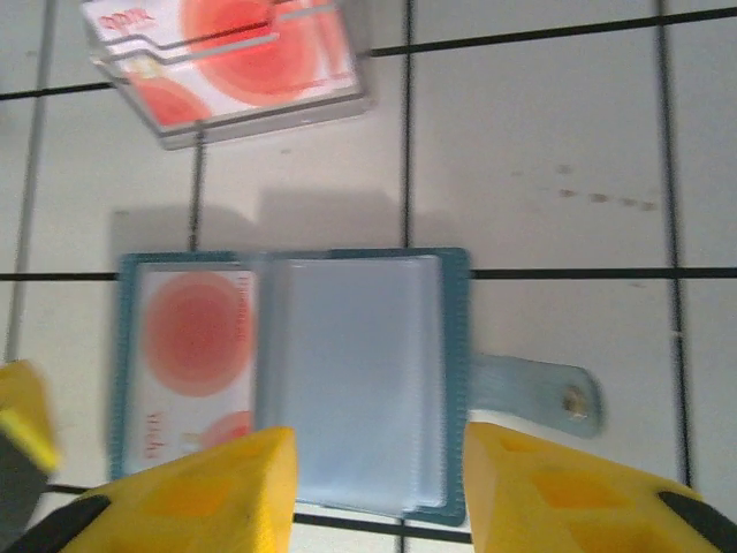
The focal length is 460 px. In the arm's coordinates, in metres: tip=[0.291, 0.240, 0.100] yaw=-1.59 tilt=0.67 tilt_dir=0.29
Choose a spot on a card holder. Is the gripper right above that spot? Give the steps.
Card holder: at (357, 381)
Going straight down, the gripper lands at: (427, 407)
Gap right in the picture ~ -0.027 m
Gap up in the picture ~ 0.009 m
Picture right, in the arm's axes = (cos(yaw), sin(yaw)) = (cos(-1.59), sin(-1.59)) = (-0.019, -1.000)
Picture up, in the arm's axes = (-sin(yaw), cos(yaw)) = (1.000, -0.019)
Move = gap right * picture right + gap up * picture up = -0.027 * (-0.019, -1.000) + 0.009 * (1.000, -0.019) = (0.010, 0.027) m
Goal = tip + move = (0.291, 0.240) + (0.010, 0.027) = (0.301, 0.267) m
Length of the move = sqrt(0.010**2 + 0.027**2) = 0.029 m
Lined up (within 0.02 m)? 0.029 >= 0.02, so no
